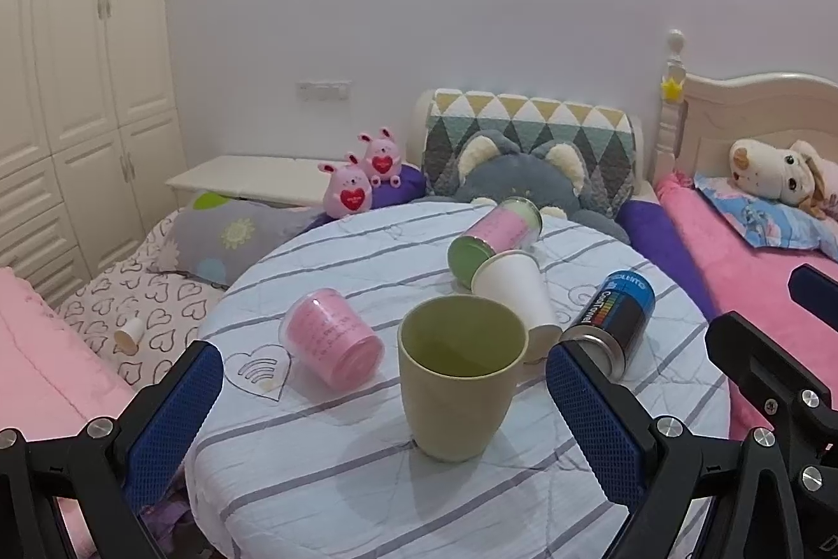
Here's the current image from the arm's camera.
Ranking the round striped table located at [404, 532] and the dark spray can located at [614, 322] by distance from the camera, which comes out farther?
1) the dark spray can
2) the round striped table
1
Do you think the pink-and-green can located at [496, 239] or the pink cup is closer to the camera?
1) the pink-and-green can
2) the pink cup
2
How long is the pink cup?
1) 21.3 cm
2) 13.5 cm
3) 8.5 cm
3
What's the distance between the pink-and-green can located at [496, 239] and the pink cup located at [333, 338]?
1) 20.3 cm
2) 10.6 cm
1
